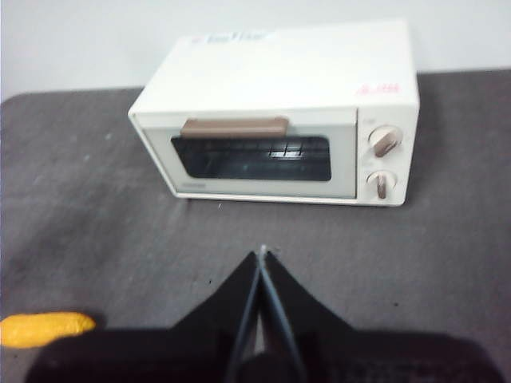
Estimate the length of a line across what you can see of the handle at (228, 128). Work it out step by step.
Real span ≈ 13.0 cm
Edges: (181, 129), (286, 127)
Apparent span = sqrt((286 - 181)^2 + (129 - 127)^2) = 105 px
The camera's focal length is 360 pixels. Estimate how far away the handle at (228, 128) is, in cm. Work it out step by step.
Depth = focal length * real span / apparent span = 360 * 13.0 / 105 = 44.6 cm
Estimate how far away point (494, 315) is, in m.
0.41
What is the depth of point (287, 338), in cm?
8.1
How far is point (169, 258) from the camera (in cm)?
54.6
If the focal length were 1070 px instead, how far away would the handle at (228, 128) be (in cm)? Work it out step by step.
Depth = focal length * real span / apparent span = 1070 * 13.0 / 105 = 132.5 cm
